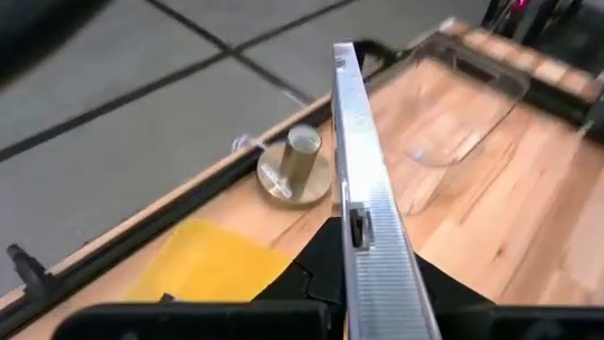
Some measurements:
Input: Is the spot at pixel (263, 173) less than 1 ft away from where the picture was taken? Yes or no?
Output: no
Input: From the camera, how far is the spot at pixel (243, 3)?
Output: roughly 8.9 ft
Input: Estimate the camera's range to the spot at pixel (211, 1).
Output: roughly 8.8 ft
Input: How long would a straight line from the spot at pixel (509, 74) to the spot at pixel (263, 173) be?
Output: roughly 1.7 ft
